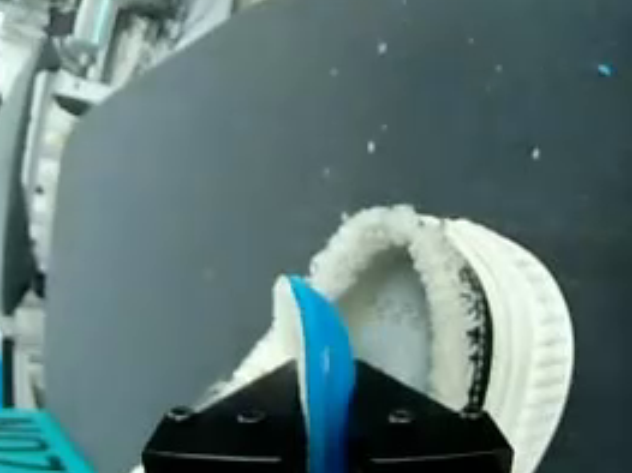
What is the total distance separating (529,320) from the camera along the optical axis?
0.12 metres

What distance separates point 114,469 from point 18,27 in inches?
158.80

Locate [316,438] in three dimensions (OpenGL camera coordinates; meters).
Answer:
(0.000, -0.040, -0.095)

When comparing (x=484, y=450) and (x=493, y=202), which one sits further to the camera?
(x=493, y=202)

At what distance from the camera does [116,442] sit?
0.39 metres

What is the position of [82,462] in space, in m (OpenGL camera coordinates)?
(-0.233, -0.233, -0.439)

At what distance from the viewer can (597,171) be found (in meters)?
0.14

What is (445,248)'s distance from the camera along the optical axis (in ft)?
0.42

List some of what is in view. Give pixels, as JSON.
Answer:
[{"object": "blue insole", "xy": [316, 356]}]

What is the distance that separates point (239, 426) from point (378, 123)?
0.481 ft

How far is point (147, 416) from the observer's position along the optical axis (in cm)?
33.9

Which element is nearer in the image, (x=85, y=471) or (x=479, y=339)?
(x=479, y=339)

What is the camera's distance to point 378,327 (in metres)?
0.14

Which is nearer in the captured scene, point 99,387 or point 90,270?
point 99,387

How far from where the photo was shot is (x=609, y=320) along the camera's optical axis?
12.8cm

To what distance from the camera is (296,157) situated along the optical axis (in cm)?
24.1

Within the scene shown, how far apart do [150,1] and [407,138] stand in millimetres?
2273

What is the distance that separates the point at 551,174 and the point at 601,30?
5.0 centimetres
